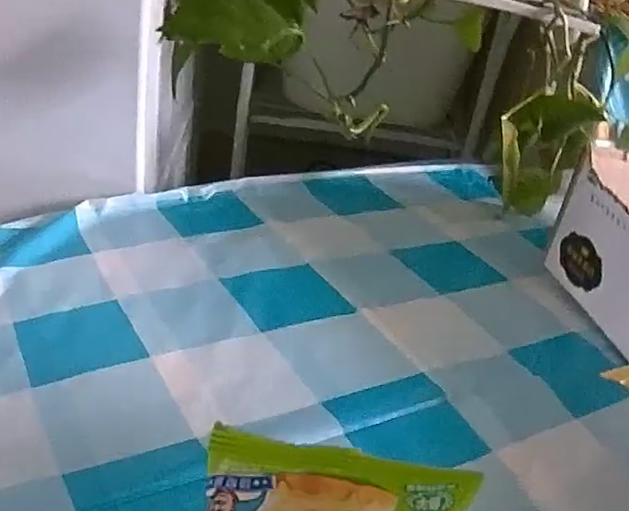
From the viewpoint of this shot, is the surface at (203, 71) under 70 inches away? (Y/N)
Y
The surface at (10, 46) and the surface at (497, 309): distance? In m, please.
Approx. 0.332 meters
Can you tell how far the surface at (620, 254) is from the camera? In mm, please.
Approx. 351 millimeters
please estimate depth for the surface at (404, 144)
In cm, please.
Approx. 79.0 centimeters
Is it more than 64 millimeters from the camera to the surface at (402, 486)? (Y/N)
Y
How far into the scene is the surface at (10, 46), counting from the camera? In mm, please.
Approx. 384 millimeters
